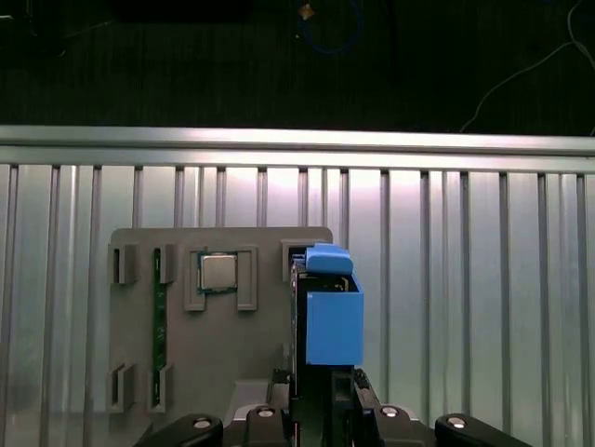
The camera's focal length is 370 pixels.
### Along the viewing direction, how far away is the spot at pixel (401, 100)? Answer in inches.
46.3 inches.

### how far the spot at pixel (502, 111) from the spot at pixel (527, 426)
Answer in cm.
111.7 centimetres.

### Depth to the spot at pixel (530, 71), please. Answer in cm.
121.0 centimetres.

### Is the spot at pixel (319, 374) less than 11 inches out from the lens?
Yes.

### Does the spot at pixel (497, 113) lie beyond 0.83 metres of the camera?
Yes.

